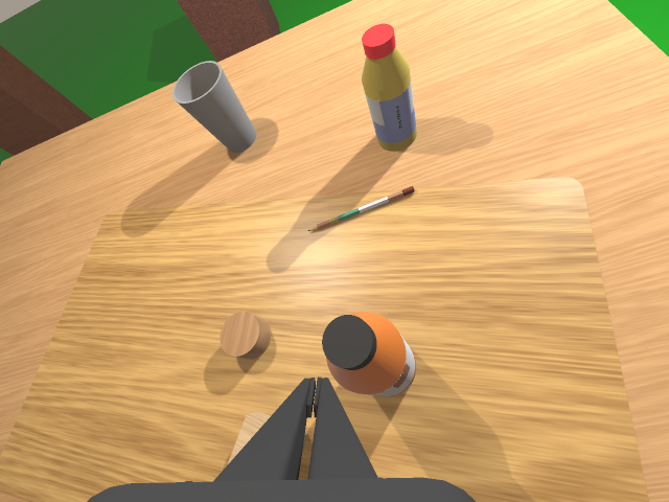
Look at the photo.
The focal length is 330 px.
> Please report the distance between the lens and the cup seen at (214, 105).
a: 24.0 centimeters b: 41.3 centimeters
b
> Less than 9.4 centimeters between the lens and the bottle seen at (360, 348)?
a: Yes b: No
b
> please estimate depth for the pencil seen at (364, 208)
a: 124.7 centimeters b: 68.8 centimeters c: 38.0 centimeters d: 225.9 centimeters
c
